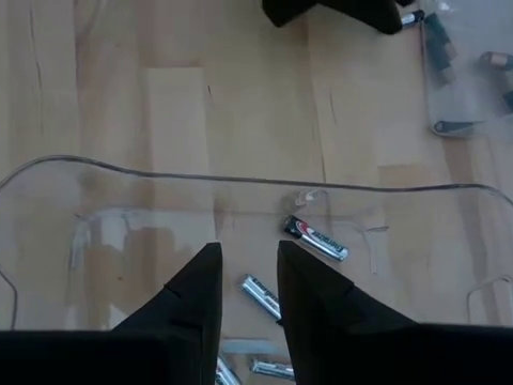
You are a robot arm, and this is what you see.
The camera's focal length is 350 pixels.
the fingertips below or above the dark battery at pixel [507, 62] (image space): below
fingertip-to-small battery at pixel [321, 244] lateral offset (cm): right 6.9
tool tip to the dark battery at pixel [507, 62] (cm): 35.9
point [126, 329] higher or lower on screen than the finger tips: lower
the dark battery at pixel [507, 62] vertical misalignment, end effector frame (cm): up 5.8
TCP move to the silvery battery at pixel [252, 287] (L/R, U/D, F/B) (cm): right 1.8, then down 8.5, then forward 10.2
